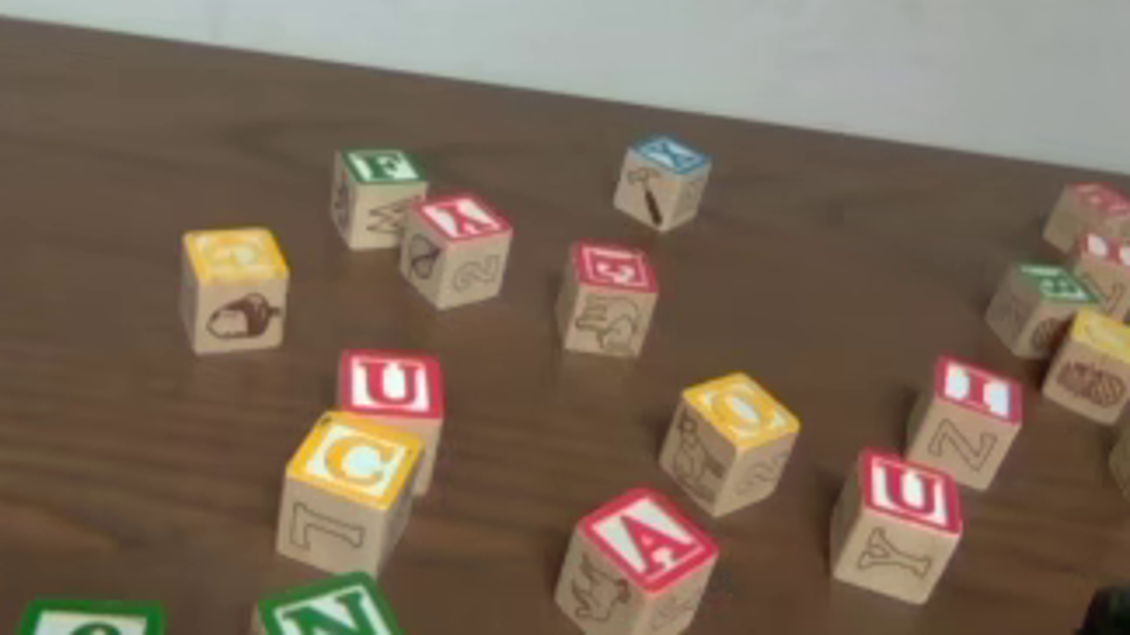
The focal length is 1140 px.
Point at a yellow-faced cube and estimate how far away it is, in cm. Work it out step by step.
Location: (235, 263)
Endpoints: (235, 232), (235, 350)
Apparent size = 350 − 232 = 118 px
True size ≈ 4.0 cm
Distance from the camera = focal length × true size ÷ apparent size = 1140 × 4.0 ÷ 118 = 38.6 cm
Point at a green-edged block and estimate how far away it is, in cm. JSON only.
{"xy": [326, 619], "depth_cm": 26.2}
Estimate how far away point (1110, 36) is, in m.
0.66
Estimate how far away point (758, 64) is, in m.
0.65
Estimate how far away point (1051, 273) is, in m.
0.48
